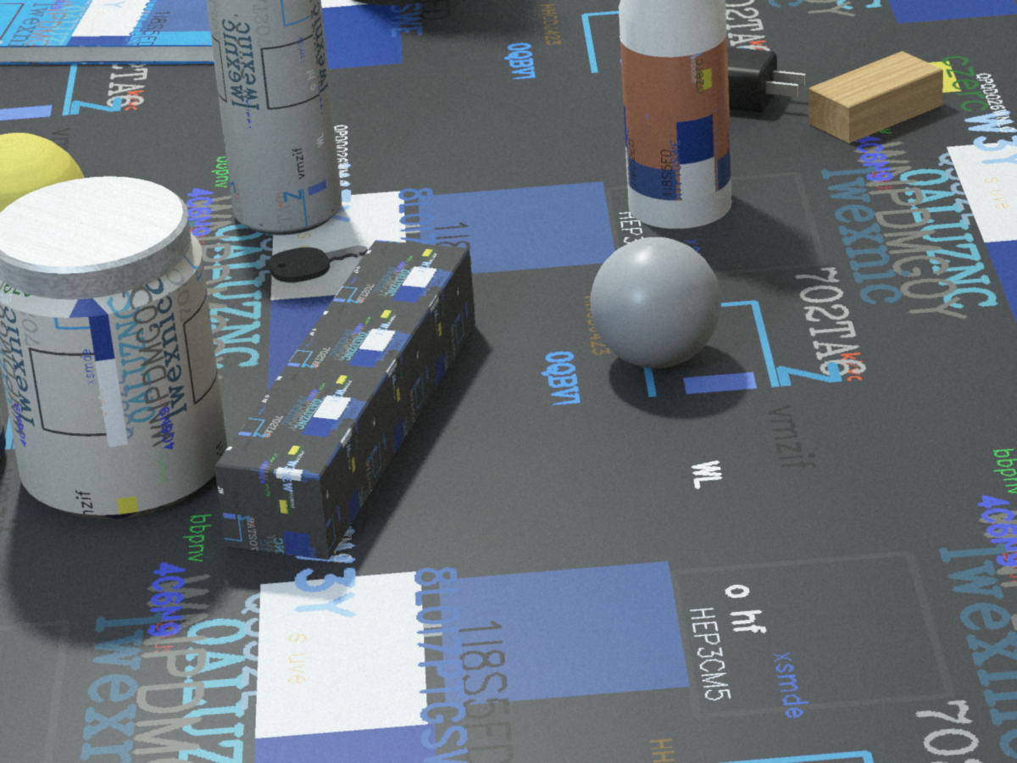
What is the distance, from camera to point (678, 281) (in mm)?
1282

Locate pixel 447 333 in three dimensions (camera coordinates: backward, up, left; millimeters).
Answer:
(-1320, 21, 27)

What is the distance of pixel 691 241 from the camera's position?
1.413 meters

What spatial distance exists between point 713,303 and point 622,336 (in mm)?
42

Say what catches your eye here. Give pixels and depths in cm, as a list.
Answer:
- ball (655,303): 127.9 cm
- key (308,262): 141.3 cm

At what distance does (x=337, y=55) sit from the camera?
1619 mm

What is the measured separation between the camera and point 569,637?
1148 mm

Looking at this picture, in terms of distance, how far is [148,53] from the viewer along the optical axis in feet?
5.328

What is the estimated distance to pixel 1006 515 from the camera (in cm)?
120.0

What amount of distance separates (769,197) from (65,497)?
1.305 ft

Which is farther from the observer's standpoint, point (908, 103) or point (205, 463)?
point (908, 103)

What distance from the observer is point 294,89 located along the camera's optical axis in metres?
1.404

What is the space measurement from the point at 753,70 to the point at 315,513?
433 mm

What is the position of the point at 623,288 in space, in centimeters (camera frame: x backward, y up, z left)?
(-128.4, 4.0, -4.9)

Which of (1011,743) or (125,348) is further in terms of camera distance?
(125,348)

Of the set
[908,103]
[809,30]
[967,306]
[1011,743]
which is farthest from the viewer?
[809,30]

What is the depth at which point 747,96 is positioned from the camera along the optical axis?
152.0 cm

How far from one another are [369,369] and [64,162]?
0.769ft
